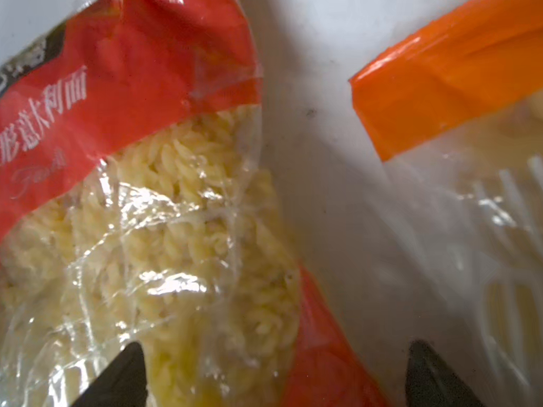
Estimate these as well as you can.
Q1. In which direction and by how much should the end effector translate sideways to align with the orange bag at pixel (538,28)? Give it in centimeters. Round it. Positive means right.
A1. 6

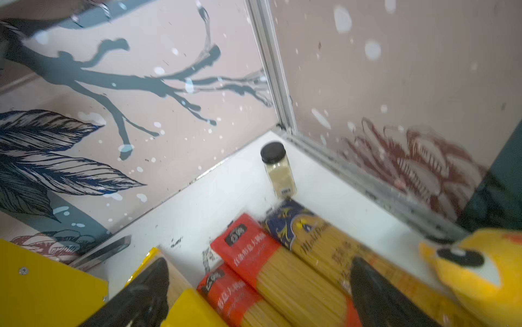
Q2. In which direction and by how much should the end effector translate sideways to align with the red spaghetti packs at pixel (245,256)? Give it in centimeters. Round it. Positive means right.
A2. -2

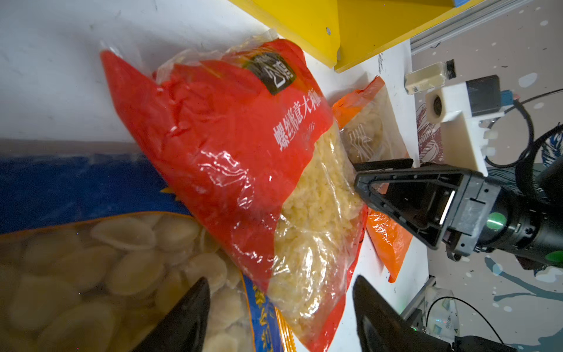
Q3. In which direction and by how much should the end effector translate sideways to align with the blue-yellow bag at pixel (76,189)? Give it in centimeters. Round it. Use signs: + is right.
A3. -8

